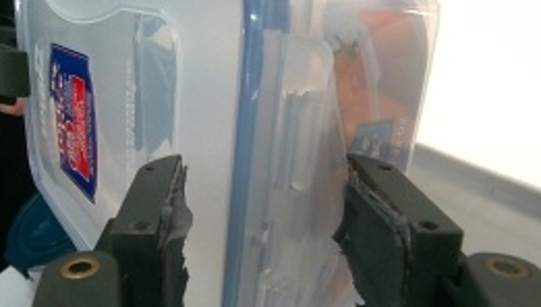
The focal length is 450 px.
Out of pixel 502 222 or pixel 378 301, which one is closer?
pixel 378 301

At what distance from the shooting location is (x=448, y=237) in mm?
74

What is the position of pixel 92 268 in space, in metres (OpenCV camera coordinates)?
(-0.026, 0.017, 0.064)

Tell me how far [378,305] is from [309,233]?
23mm

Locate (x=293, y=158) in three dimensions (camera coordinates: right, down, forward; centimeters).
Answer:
(0.4, 0.1, 9.1)

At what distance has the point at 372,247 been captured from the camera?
0.290 feet

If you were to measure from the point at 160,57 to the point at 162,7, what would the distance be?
0.01 metres

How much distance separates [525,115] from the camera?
42.4cm

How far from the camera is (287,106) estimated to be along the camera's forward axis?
0.09m

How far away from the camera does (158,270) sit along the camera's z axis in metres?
0.07

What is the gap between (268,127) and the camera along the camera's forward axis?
0.09 m

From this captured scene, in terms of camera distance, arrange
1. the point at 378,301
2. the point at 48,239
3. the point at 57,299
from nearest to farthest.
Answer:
the point at 57,299
the point at 378,301
the point at 48,239

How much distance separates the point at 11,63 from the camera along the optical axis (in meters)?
0.23

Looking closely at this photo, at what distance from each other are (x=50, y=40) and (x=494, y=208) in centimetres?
33.6

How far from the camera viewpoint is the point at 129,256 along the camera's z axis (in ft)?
0.23

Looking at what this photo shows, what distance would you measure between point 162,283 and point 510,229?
1.125 feet

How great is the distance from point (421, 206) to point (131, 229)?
1.99 inches

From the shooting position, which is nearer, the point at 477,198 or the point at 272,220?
the point at 272,220

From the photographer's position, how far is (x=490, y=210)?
369mm

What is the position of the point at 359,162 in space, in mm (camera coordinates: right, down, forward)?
(19, 2, 101)

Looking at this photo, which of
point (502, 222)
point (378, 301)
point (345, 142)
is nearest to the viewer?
point (378, 301)

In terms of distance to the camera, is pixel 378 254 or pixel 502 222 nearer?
pixel 378 254
